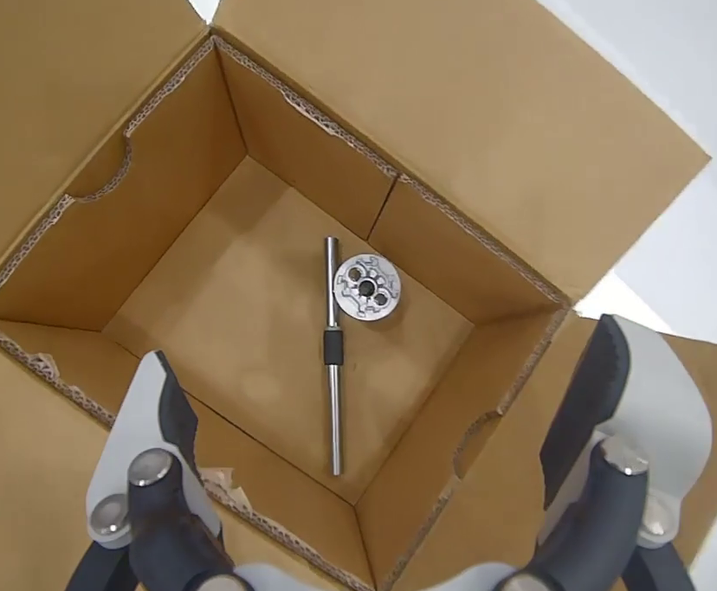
Quick one: depth of the metal rod at 332,364? Roughly is fine. Spell it out.
Answer: forty centimetres
the depth at the surface at 188,298? Roughly is fine. Spell it out.
Answer: forty-one centimetres
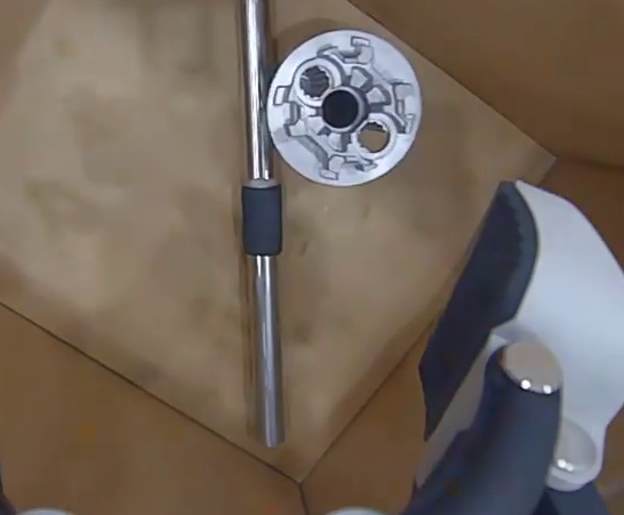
Quick one: depth of the surface at 289,512? Roughly is fine. Spell it out.
Answer: thirty centimetres
the depth at the slim metal rod at 260,216? Roughly is fine. Spell it out.
Answer: twenty-six centimetres
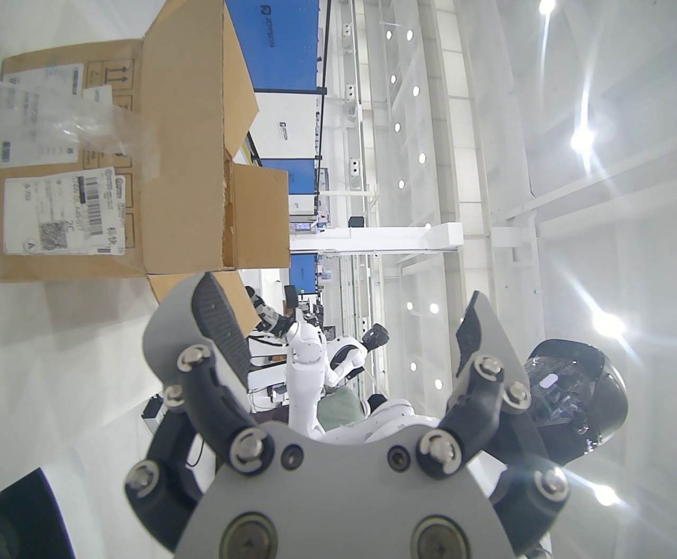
Quick one: depth of the surface at 488,222? Roughly is fine. Spell it out.
Answer: five hundred seventeen centimetres
the depth at the box at 174,132? Roughly is fine. Spell it out.
Answer: twenty centimetres
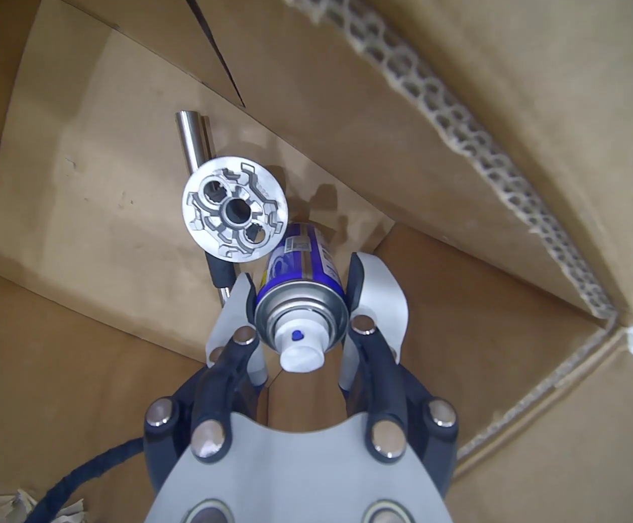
Quick one: depth of the blue spray can at 297,258? Roughly is fine. Spell it out.
Answer: twelve centimetres
the depth at the steel rod at 189,132? Roughly is fine. Spell it out.
Answer: sixteen centimetres
